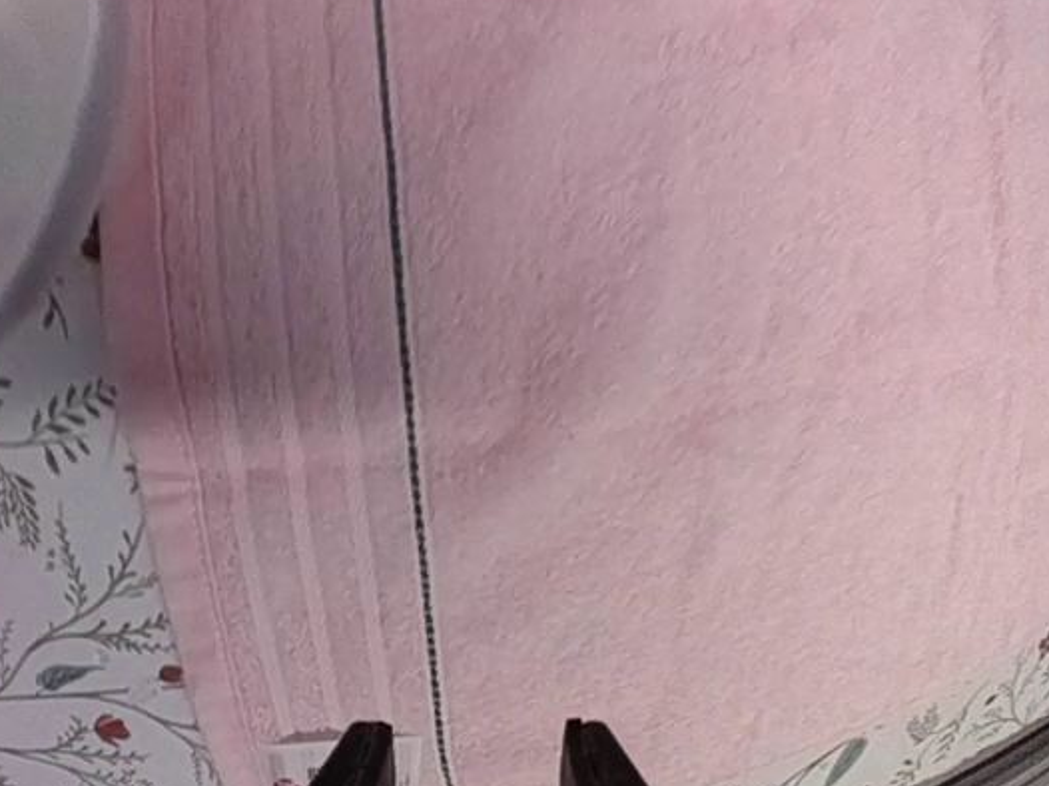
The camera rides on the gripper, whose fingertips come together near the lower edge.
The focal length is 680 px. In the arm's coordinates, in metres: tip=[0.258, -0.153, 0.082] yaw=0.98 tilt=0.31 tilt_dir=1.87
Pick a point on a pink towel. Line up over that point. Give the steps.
Pink towel: pixel (613, 314)
Spot straight below the gripper: (414, 540)
Error right in the picture ≈ 0.053 m
Error up in the picture ≈ 0.058 m
Picture right, in the arm's axes = (cos(yaw), sin(yaw)) = (cos(0.98), sin(0.98)) = (0.557, 0.830)
Picture up, in the arm's axes = (-sin(yaw), cos(yaw)) = (-0.830, 0.557)
Move = error right * picture right + error up * picture up = 0.053 * (0.557, 0.830) + 0.058 * (-0.830, 0.557) = (-0.019, 0.076) m
Target = tip + move = (0.258, -0.153) + (-0.019, 0.076) = (0.239, -0.077) m
Distance to move = sqrt((-0.019)^2 + 0.076^2) = 0.078 m
Lined up before the move (within 0.02 m)? 0.078 >= 0.02, so no
